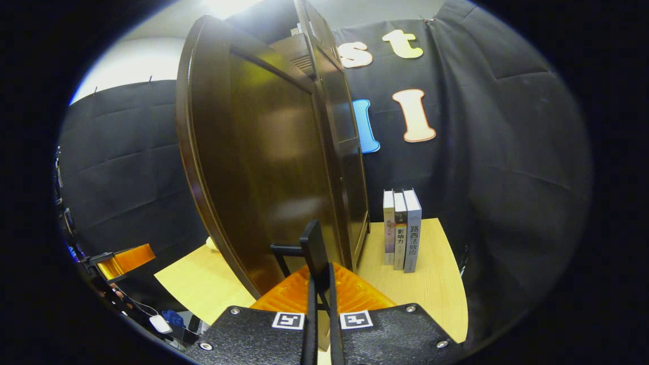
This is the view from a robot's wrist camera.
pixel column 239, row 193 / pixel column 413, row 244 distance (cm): 34.1
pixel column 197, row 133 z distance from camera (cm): 8.1
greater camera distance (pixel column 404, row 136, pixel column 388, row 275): pixel column 404, row 136
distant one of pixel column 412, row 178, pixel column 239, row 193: pixel column 412, row 178
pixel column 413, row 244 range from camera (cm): 31.5
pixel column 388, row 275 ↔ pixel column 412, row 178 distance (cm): 51.5
